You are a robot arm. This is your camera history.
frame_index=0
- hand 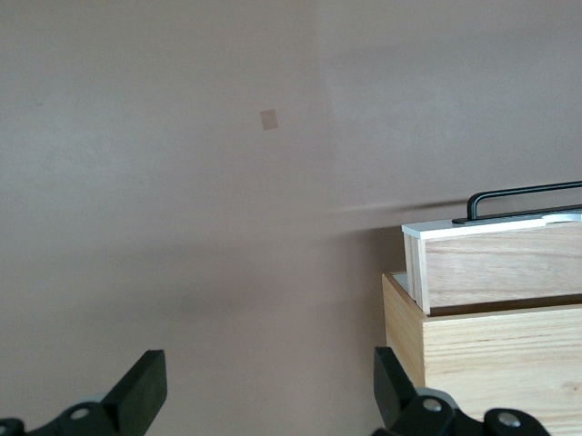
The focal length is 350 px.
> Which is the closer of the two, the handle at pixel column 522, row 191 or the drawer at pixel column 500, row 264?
the drawer
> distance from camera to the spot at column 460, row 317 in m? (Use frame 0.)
0.393 metres
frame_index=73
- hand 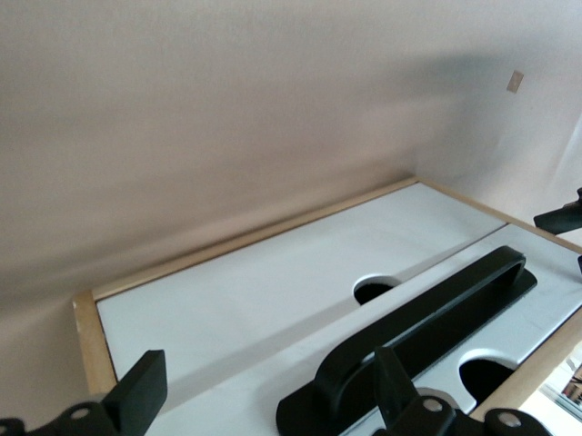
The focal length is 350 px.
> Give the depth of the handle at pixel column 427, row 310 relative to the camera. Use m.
0.189 metres
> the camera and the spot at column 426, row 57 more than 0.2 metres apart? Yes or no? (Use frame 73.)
yes
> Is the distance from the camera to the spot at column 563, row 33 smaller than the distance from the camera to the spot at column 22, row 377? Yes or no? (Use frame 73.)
no
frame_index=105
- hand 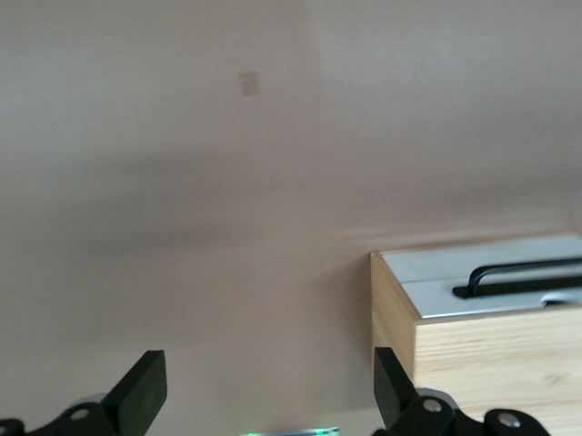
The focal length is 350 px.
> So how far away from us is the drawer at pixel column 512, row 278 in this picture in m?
0.433 metres
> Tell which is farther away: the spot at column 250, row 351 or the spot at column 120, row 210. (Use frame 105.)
the spot at column 250, row 351
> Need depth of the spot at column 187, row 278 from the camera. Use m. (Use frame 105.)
0.569 metres
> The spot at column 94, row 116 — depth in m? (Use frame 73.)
0.191 metres
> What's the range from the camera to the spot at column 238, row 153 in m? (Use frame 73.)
0.254 metres
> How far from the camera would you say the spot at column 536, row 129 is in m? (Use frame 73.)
0.538 metres
